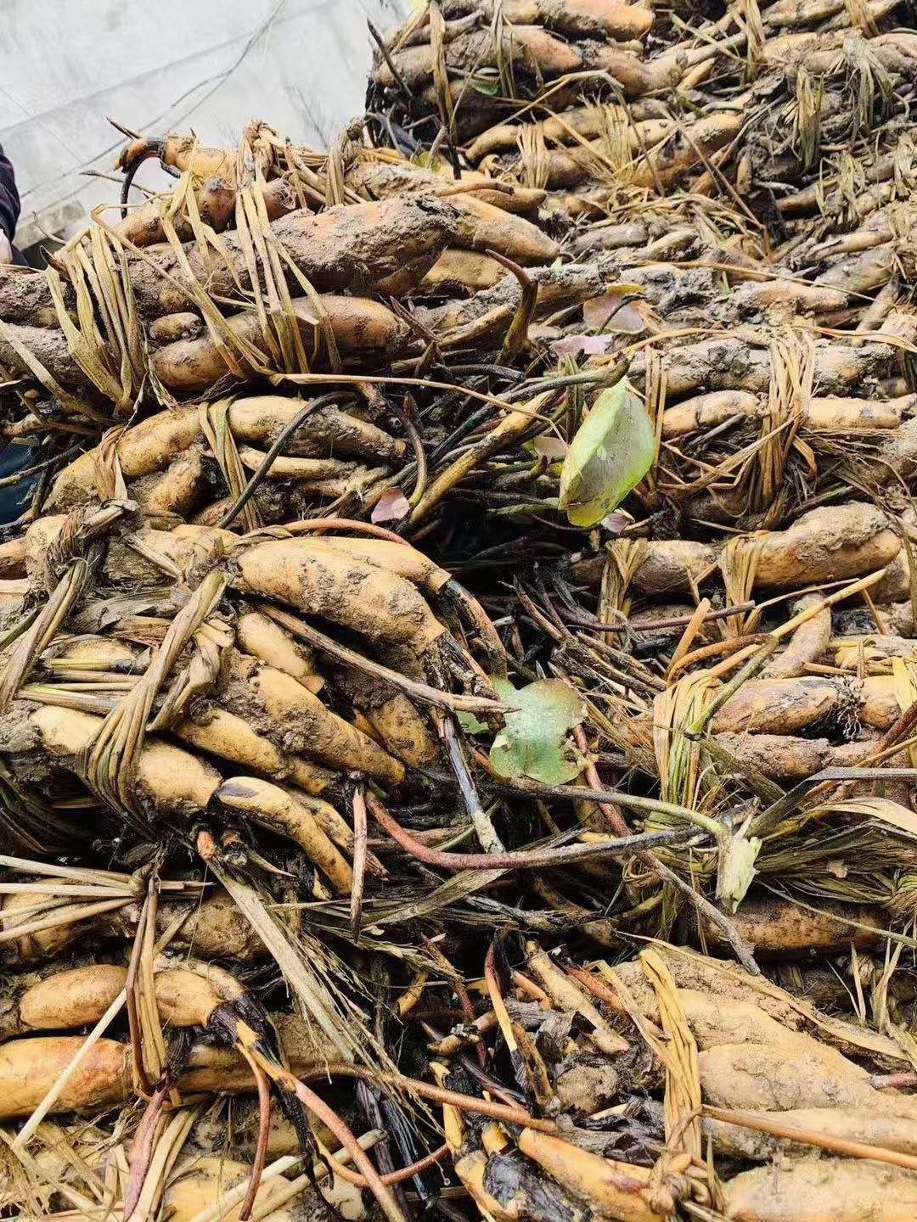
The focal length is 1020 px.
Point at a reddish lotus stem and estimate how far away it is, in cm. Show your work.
Location: (510, 858)
Edge pixels: (392, 838), (696, 831)
Size in the image = sqrt((696 - 392)^2 + (838 - 831)^2) = 304 px
Real size: about 15.9 cm
Depth = focal length * real size / size in the image = 1020 * 15.9 / 304 = 53.3 cm
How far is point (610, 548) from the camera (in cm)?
78.5
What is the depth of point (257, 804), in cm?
55.6
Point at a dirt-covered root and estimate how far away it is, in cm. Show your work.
Location: (183, 453)
Edge pixels: (55, 479), (403, 443)
Size in the image = sqrt((403 - 55)^2 + (479 - 443)^2) = 350 px
Real size: about 24.8 cm
Depth = focal length * real size / size in the image = 1020 * 24.8 / 350 = 72.3 cm
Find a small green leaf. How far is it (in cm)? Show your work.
Location: (606, 456)
Edge pixels: (576, 525), (633, 390)
Size in the image = sqrt((633 - 576)^2 + (525 - 390)^2) = 147 px
Real size: about 9.5 cm
Depth = focal length * real size / size in the image = 1020 * 9.5 / 147 = 65.9 cm
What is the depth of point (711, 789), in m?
0.614
